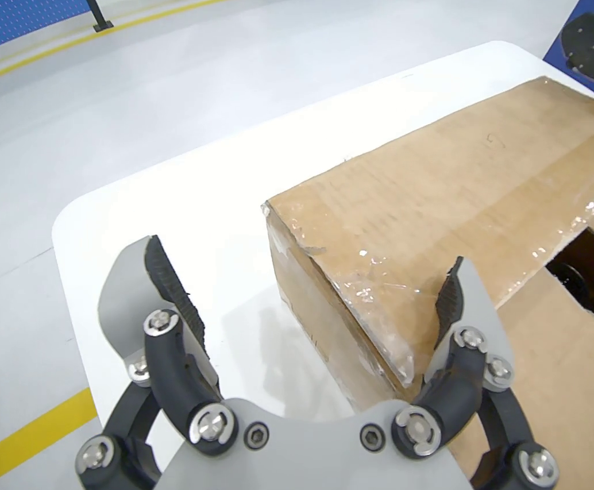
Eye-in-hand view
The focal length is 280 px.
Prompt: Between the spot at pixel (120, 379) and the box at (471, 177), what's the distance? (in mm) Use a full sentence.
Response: Taking depth into account, the spot at pixel (120, 379) and the box at (471, 177) are 340 millimetres apart.

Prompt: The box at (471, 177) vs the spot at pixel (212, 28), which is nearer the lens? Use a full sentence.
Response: In the depth comparison of the box at (471, 177) and the spot at pixel (212, 28), the closer one is the box at (471, 177).

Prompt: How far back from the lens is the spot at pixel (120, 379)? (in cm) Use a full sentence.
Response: Measured from the camera, the spot at pixel (120, 379) is 25.8 centimetres away.

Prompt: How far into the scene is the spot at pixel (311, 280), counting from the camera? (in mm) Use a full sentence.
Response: The spot at pixel (311, 280) appears at a camera distance of 153 millimetres.

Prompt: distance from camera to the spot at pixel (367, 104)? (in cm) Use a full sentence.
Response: The spot at pixel (367, 104) lies at roughly 46.7 centimetres from the camera.

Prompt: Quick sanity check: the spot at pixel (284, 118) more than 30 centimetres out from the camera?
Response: yes

